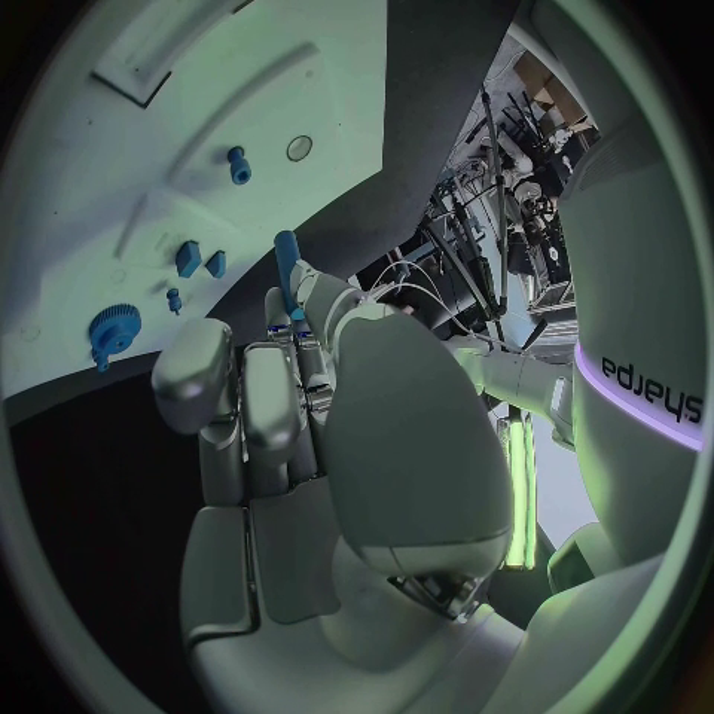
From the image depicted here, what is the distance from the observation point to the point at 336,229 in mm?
309

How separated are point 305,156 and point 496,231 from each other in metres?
3.447

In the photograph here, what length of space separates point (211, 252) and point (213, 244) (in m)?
0.010

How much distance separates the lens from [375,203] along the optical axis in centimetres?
29.2

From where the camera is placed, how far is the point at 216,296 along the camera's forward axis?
0.246 meters

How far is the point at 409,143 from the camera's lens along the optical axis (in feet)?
0.618

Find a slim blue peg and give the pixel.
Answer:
(286, 267)

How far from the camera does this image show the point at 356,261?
0.524m

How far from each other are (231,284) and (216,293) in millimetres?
24

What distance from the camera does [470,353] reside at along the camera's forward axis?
0.433 meters

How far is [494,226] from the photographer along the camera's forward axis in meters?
2.357

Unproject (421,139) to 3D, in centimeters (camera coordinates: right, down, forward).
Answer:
(8.7, -21.8, 18.7)

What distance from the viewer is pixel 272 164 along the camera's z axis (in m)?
0.123

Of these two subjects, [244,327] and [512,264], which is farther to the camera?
[512,264]

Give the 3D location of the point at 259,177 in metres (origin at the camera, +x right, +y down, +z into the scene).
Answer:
(-0.074, -0.115, 0.127)

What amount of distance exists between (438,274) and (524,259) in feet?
5.971

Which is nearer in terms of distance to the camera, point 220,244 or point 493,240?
point 220,244

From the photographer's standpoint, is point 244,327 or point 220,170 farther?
point 244,327
